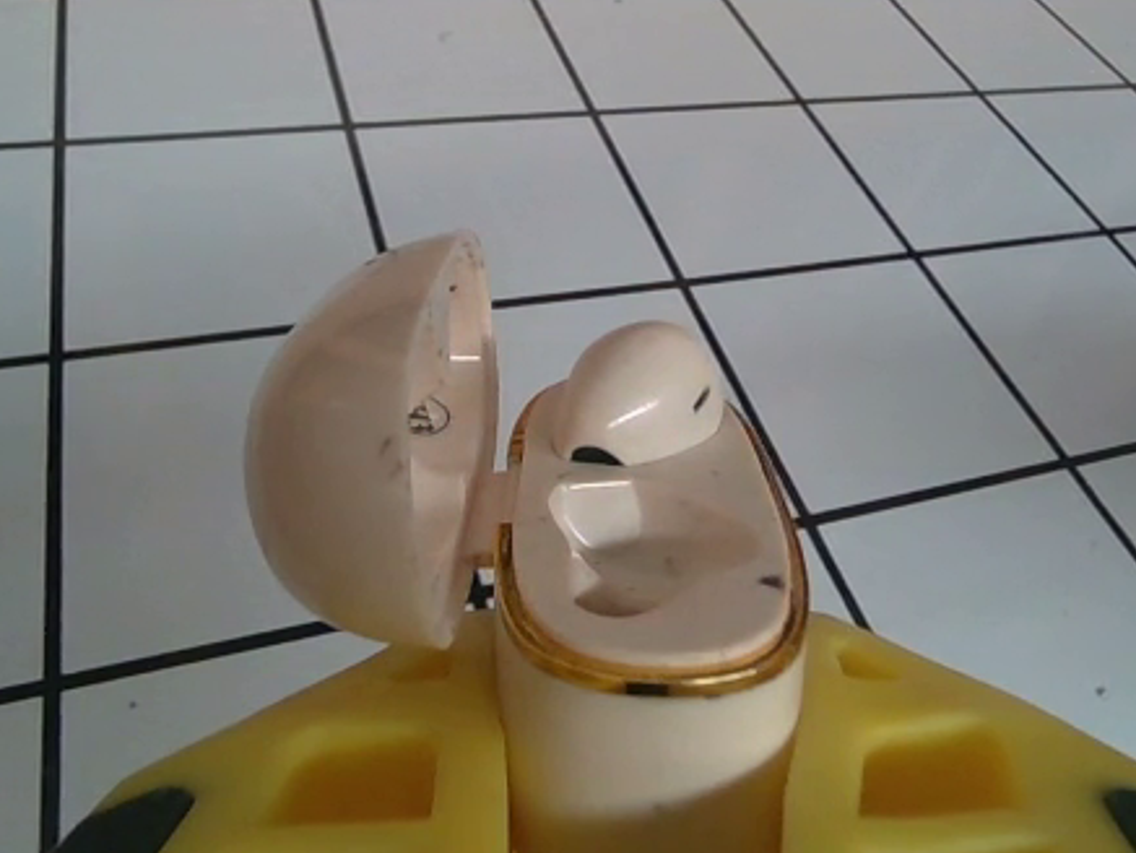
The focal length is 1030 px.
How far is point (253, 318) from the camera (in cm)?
31.8
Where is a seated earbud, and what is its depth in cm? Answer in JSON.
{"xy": [643, 391], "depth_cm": 8.8}
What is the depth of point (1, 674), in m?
0.232
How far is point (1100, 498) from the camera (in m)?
0.329
